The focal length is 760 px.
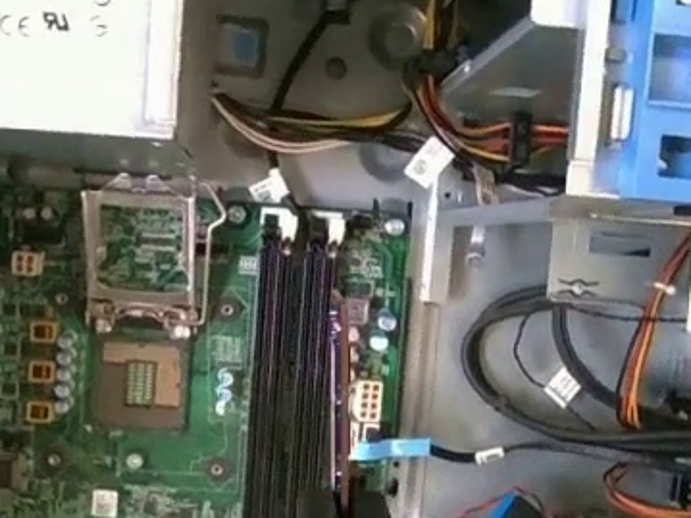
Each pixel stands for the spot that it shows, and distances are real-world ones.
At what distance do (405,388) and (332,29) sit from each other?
6.75 inches

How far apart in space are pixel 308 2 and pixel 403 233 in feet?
0.37

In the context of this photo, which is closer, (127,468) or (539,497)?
(127,468)

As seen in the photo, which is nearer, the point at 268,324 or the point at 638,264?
the point at 638,264

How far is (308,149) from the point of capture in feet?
1.15

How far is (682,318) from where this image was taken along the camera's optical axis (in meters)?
0.32

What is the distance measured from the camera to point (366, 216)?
1.144ft

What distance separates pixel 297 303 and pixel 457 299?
81 mm

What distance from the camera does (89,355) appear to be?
0.34 m

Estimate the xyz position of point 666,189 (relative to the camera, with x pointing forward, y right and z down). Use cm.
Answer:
(20.5, 8.3, -1.8)

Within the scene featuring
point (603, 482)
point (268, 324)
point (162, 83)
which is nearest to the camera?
point (162, 83)

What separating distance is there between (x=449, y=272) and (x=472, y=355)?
0.04 metres

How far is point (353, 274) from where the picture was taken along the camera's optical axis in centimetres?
35.1

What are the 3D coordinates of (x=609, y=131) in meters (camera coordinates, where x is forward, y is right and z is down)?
(0.212, 0.070, -0.034)

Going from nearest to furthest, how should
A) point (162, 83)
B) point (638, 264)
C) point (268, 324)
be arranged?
point (162, 83)
point (638, 264)
point (268, 324)

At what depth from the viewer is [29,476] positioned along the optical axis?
338mm

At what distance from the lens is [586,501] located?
14.82 inches

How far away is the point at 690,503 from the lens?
0.38 meters

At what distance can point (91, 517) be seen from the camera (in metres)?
0.34

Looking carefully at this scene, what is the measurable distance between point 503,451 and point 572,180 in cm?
19.0

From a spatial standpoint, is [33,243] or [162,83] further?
[33,243]

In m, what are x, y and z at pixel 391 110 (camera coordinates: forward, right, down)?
(0.360, 0.021, -0.068)

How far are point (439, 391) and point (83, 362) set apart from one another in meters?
0.17
